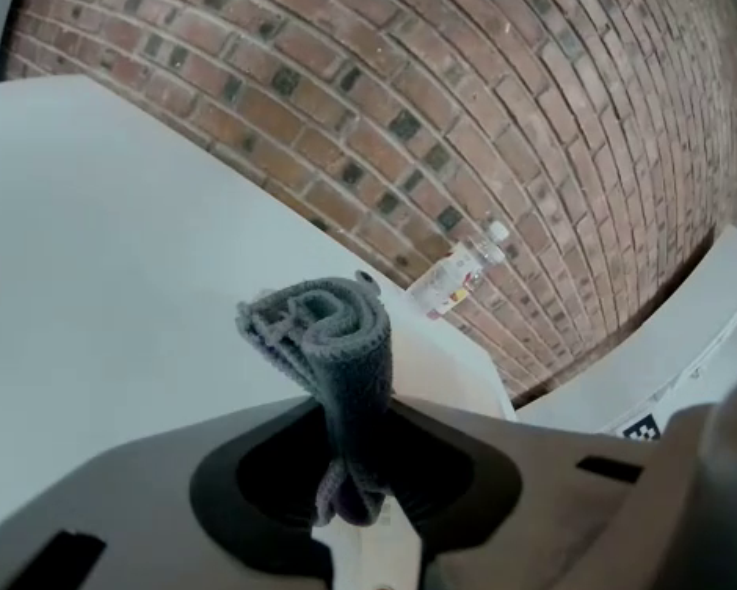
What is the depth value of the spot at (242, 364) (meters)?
That's 0.175 m.
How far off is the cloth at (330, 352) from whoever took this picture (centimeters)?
The camera is 7.0 cm from the cloth at (330, 352).
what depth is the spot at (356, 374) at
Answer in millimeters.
Close to 72 mm.
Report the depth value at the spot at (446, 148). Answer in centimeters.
It's about 35.5 cm away.
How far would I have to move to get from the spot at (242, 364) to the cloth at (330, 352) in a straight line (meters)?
0.144 m
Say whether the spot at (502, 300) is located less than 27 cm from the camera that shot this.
no
